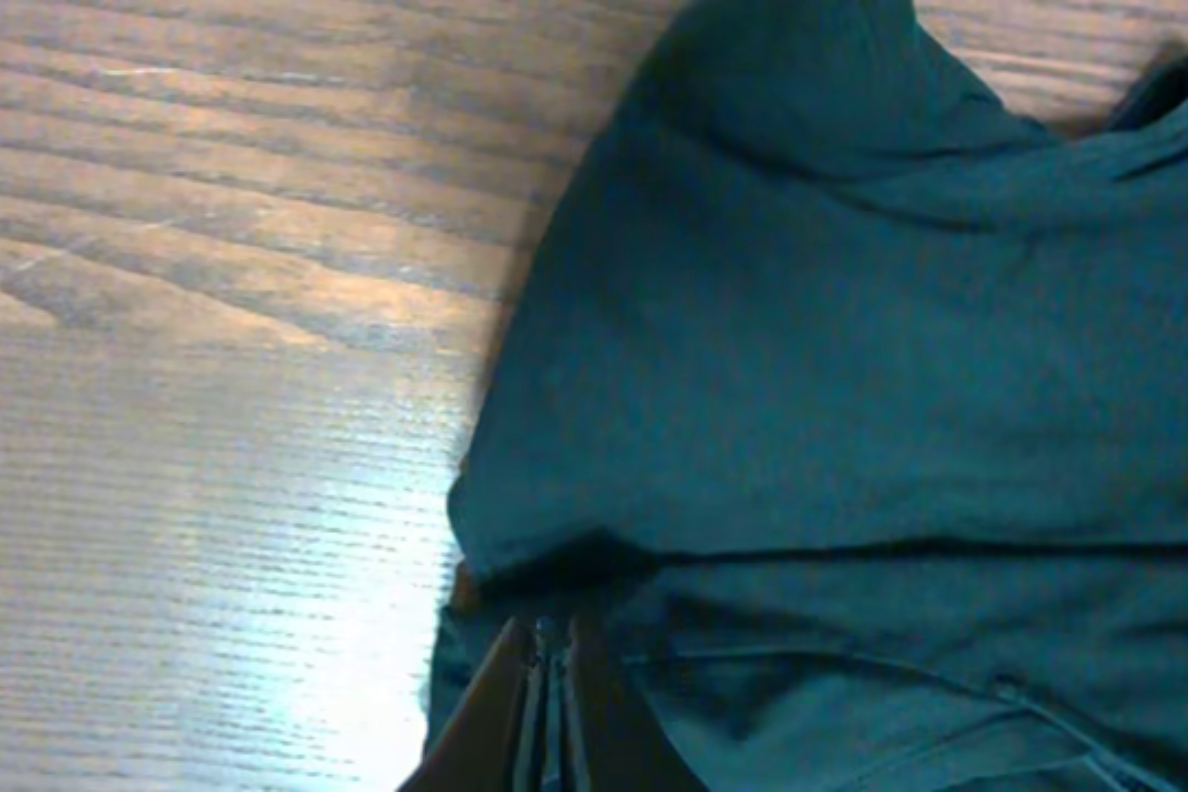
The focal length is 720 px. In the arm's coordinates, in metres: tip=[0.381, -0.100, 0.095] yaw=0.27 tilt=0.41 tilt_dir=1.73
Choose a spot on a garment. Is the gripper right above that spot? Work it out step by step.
Garment: at (856, 449)
Going straight down, the gripper lands at: (520, 505)
Error right in the image ≈ 0.092 m
Error up in the image ≈ 0.015 m
Image right, in the arm's axes = (cos(yaw), sin(yaw)) = (cos(0.27), sin(0.27)) = (0.964, 0.267)
Image up, in the arm's axes = (-sin(yaw), cos(yaw)) = (-0.267, 0.964)
Move = error right × image right + error up × image up = 0.092 × (0.964, 0.267) + 0.015 × (-0.267, 0.964) = (0.085, 0.039) m
Goal = tip + move = (0.381, -0.100) + (0.085, 0.039) = (0.466, -0.061) m
Distance to move = √(0.085² + 0.039²) = 0.094 m
Lined up (within 0.02 m)? 0.094 ≥ 0.02, so no
